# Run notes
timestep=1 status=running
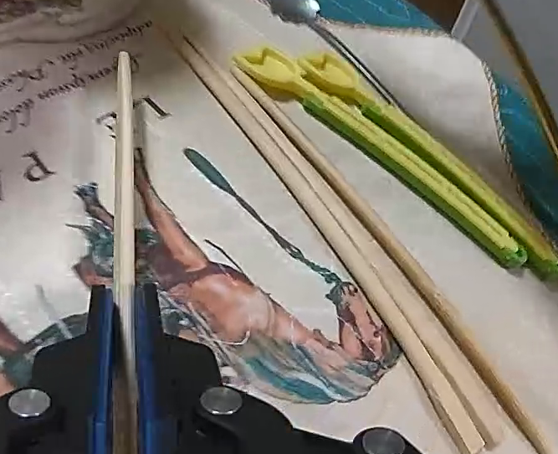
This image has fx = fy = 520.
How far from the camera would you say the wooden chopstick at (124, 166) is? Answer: Approximately 148 millimeters.
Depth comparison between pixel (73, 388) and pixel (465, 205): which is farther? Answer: Pixel (465, 205) is more distant.
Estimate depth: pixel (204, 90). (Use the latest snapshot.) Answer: Looks like 193 millimeters.
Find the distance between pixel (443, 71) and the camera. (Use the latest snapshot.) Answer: It's 239 millimeters away.
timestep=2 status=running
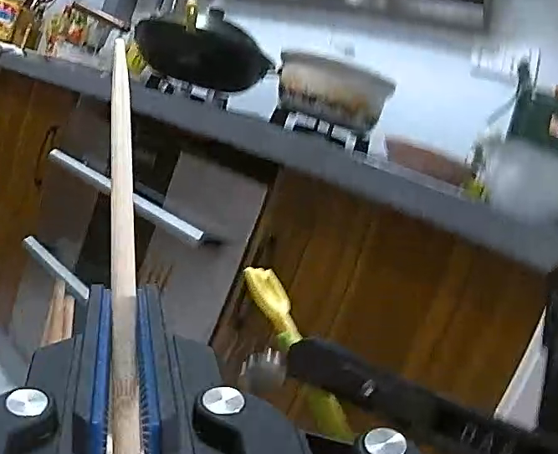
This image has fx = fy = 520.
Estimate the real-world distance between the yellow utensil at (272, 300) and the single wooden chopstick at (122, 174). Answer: Straight line: 106 millimeters.
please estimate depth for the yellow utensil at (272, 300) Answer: Depth: 232 millimeters.
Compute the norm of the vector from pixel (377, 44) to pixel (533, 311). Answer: Best guess: 935 millimeters.
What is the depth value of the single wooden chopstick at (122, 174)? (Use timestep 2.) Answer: About 149 millimeters from the camera.
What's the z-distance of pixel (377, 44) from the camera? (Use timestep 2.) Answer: Pixel (377, 44) sits about 1281 millimeters away.
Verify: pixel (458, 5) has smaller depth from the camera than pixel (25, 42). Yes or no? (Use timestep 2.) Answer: yes
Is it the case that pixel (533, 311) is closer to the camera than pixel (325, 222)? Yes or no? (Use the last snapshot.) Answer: yes
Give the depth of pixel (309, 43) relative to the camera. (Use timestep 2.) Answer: About 1399 millimeters.
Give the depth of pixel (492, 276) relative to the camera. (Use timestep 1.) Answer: It's 179 millimeters away.
